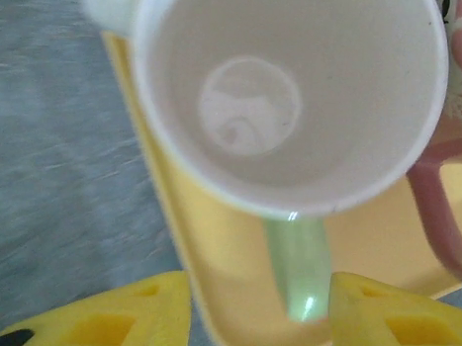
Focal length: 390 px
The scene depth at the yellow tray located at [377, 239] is 0.206 m.
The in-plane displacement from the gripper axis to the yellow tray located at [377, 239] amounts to 0.062 m right and 0.063 m down.
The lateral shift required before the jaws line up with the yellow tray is 0.062 m right.
